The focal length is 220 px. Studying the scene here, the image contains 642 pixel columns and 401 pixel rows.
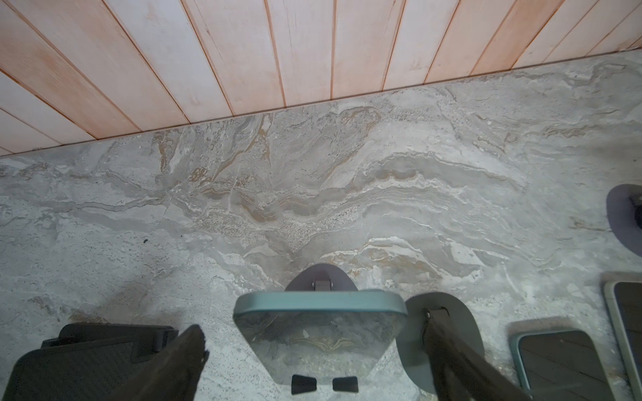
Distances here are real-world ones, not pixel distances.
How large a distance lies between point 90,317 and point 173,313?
0.090 meters

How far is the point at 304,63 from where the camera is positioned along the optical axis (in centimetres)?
28.3

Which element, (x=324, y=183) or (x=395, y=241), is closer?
(x=395, y=241)

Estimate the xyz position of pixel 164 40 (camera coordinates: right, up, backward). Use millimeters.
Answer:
(-156, 162, -234)

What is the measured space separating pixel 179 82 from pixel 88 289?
0.244 meters

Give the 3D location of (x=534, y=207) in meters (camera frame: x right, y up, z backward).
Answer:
(0.253, 0.000, -0.259)

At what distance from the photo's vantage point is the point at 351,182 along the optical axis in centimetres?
27.4

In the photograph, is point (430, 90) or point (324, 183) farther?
point (430, 90)

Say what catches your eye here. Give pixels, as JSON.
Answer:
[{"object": "phone stand", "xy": [321, 272]}]

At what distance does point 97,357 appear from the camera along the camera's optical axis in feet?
0.556

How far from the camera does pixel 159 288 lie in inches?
9.61

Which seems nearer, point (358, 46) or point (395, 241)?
point (395, 241)

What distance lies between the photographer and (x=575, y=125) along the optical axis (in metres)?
0.289

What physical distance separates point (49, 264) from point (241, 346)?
242 millimetres

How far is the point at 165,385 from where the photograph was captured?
69mm

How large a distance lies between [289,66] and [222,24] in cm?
8.2

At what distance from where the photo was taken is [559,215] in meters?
0.255

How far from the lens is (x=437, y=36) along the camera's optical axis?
281mm
